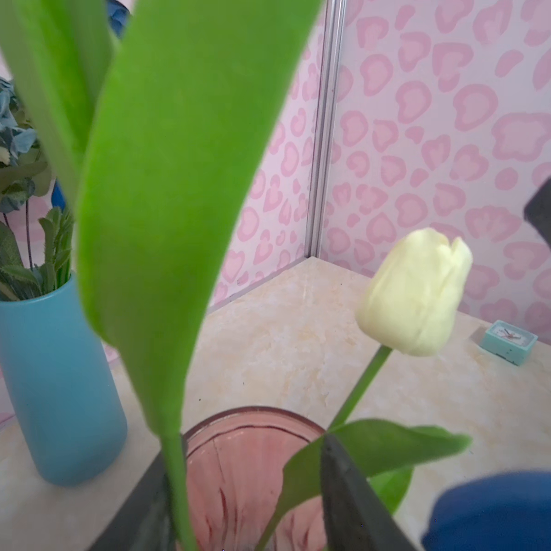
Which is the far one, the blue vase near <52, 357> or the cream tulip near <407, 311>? That's the blue vase.
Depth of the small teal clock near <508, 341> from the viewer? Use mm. Around 509 millimeters.
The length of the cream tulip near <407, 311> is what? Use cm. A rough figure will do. Maybe 4 centimeters.
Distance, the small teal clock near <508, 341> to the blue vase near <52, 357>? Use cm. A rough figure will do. Just about 65 centimeters.
